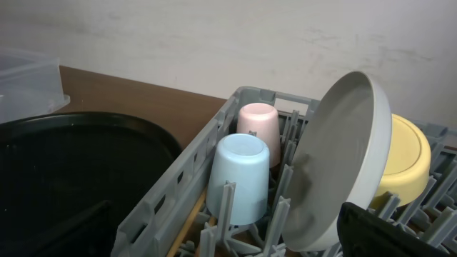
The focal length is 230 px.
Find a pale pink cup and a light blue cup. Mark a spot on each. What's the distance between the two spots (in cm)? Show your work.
Pale pink cup: at (258, 116), depth ≈ 32.4 cm
Light blue cup: at (241, 156), depth ≈ 23.0 cm
Gap in the image plane ≈ 5.3 cm
Depth gap = 32.4 − 23.0 = 9.4 cm
Distance = √(gap in the image plane² + depth gap²) = √(5.3² + 9.4²) = 10.8 cm
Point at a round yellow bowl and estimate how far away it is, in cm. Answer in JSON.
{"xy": [405, 175], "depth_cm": 22.7}
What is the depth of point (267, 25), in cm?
53.9
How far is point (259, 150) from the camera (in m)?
0.24
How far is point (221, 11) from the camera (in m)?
0.55
